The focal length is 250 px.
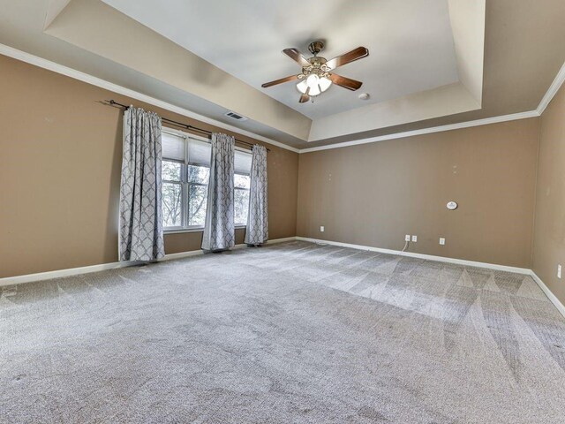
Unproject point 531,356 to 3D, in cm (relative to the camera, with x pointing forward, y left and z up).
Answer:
(172, -173, -101)

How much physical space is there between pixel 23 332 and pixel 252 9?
3.52 meters

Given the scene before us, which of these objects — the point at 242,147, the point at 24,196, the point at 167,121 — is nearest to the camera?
the point at 24,196

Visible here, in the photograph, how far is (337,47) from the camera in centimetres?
317

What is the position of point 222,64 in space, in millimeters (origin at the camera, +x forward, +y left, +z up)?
(3652, 882, 2175)

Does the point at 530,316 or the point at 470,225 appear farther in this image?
the point at 470,225

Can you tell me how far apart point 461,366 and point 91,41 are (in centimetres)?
448

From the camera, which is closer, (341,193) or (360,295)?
(360,295)

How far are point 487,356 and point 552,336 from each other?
0.80 m

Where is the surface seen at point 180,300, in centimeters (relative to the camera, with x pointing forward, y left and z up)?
(252, 104, -91)

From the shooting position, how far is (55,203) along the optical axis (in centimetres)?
308

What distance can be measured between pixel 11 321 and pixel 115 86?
3.07m

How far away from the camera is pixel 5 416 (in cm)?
112

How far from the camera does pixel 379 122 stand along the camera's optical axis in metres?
4.85

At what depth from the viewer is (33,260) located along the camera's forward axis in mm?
2947

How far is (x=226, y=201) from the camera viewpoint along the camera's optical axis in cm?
491

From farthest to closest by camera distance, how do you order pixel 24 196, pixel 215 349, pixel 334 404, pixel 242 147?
pixel 242 147 → pixel 24 196 → pixel 215 349 → pixel 334 404

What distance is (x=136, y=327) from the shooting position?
1.97m

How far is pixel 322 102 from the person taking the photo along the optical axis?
4.81 meters

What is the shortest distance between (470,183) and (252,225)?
14.0ft

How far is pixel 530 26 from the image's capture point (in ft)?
6.89

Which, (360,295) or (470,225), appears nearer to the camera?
(360,295)

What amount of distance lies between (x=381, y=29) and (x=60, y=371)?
4.13 metres
